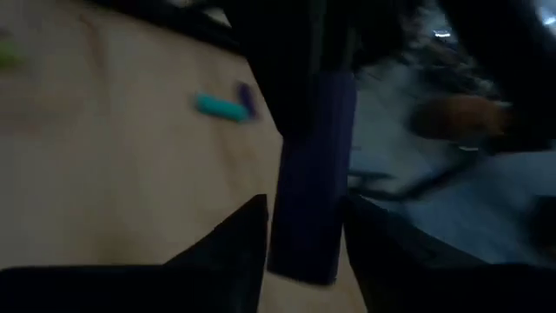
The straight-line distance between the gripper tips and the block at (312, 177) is 1.4 cm.
